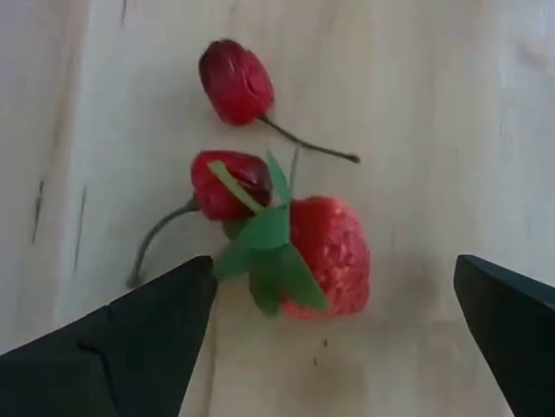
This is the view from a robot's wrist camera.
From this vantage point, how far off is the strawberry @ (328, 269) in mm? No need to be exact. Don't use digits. eighty-six millimetres
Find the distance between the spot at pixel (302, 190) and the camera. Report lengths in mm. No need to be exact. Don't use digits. one hundred thirteen millimetres
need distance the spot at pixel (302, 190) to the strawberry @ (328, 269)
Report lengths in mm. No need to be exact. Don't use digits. thirty-four millimetres
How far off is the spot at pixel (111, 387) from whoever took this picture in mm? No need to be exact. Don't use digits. sixty-one millimetres
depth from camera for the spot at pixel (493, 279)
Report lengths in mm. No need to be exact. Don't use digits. eighty-six millimetres
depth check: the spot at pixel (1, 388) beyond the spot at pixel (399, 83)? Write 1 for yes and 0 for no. 0
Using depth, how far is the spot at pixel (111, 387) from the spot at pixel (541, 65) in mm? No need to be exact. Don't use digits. one hundred forty-eight millimetres
